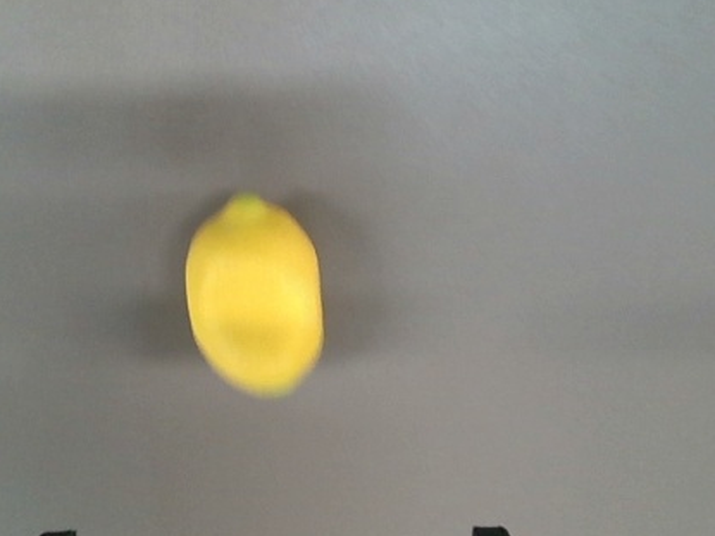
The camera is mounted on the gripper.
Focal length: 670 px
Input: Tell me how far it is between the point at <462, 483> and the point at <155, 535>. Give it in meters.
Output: 0.18m
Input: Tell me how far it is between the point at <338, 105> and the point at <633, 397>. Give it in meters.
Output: 0.21m
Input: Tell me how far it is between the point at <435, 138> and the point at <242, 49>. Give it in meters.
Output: 0.10m
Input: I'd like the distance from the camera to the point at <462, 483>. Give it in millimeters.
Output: Estimated at 363mm.
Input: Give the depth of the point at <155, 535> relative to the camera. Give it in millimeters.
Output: It's about 370mm away.
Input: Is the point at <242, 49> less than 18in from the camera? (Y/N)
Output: Y
